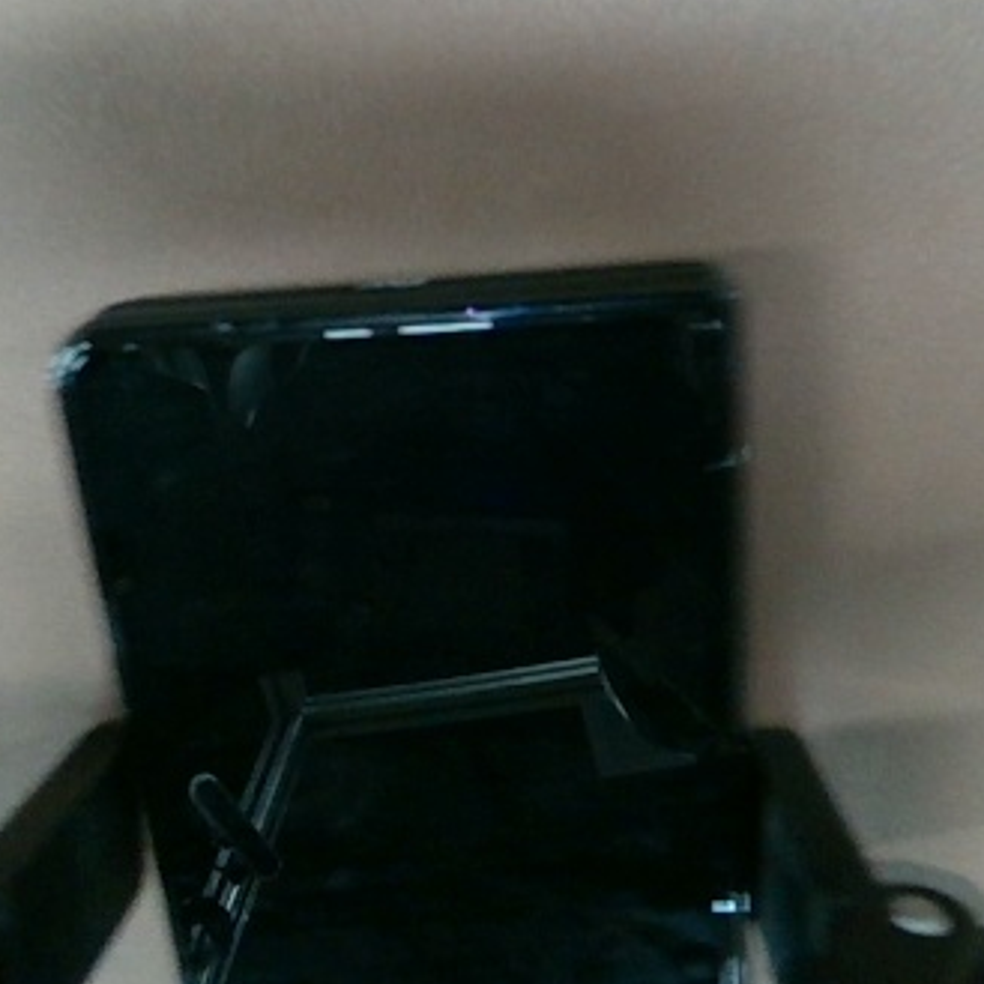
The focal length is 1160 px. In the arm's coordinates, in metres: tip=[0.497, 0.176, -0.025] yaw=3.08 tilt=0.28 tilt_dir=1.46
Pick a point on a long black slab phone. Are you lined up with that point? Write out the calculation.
Long black slab phone: at (417, 527)
Spot straight below the gripper: (442, 765)
Gap right in the image ≈ 0.002 m
Gap up in the image ≈ 0.053 m
Image right, in the arm's axes = (cos(yaw), sin(yaw)) = (cos(3.08), sin(3.08)) = (-0.998, 0.062)
Image up, in the arm's axes = (-sin(yaw), cos(yaw)) = (-0.062, -0.998)
Move = gap right × image right + gap up × image up = 0.002 × (-0.998, 0.062) + 0.053 × (-0.062, -0.998) = (-0.005, -0.053) m
Goal = tip + move = (0.497, 0.176) + (-0.005, -0.053) = (0.492, 0.123) m
Length of the move = √((-0.005)² + (-0.053)²) = 0.053 m
Lined up (within 0.02 m)? 0.053 ≥ 0.02, so no
